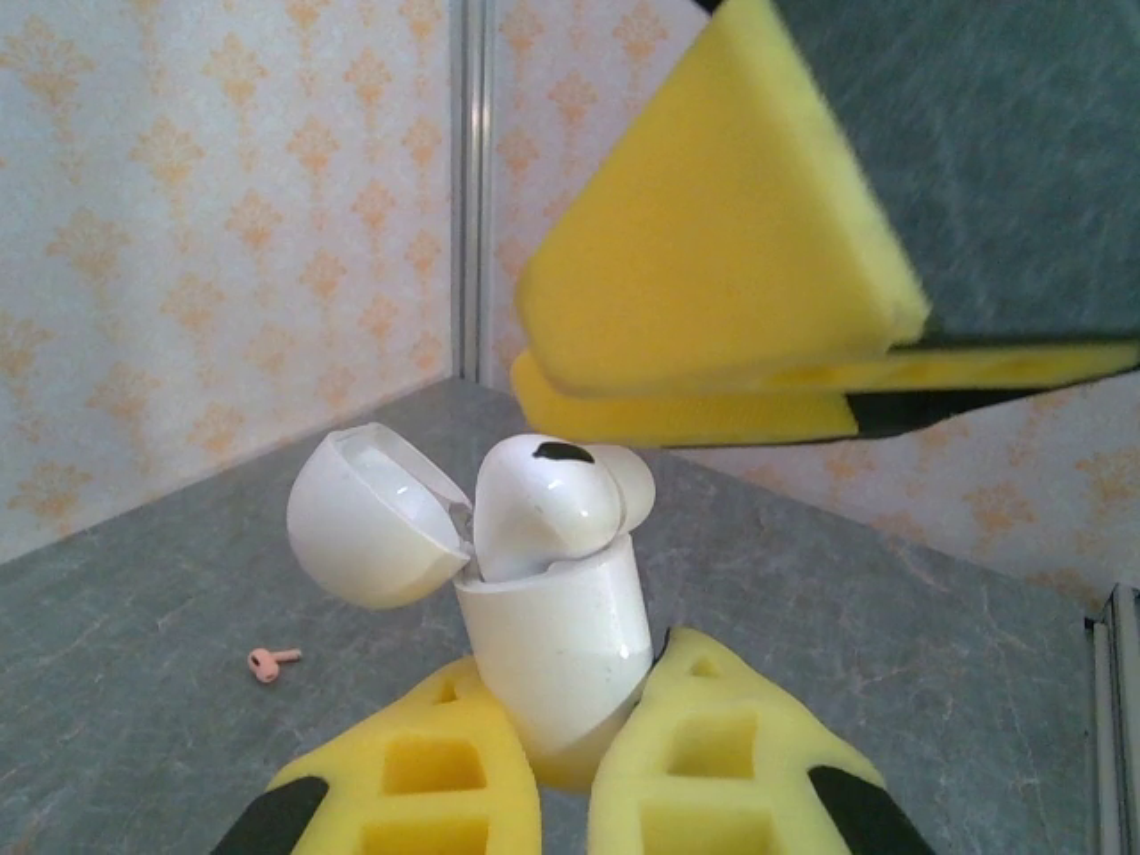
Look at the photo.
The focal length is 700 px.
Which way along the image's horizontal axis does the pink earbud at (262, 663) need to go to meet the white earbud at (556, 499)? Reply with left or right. Right
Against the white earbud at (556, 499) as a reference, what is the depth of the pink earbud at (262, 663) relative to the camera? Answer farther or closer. Farther
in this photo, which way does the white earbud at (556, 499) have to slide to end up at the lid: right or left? Left
